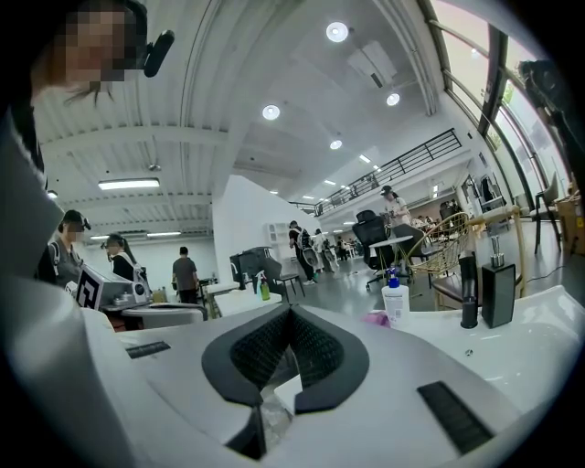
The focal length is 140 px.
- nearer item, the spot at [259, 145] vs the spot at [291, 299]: spot at [291, 299]
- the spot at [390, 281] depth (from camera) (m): 0.3
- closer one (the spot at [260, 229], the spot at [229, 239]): spot at [229, 239]
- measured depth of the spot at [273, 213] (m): 4.2
